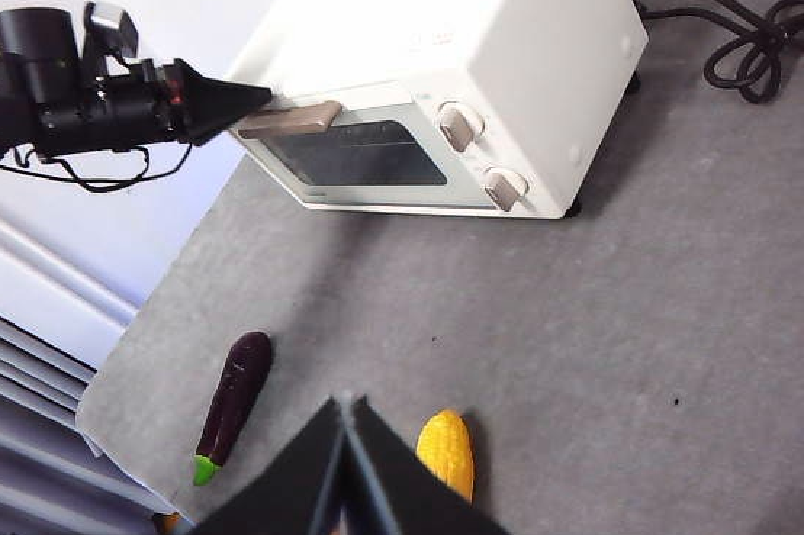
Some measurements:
the dark eggplant @ (231,397) grip opening: 4.2 cm
the dark eggplant @ (231,397) actual length: 16.5 cm
the dark eggplant @ (231,397) camera range: 67.4 cm
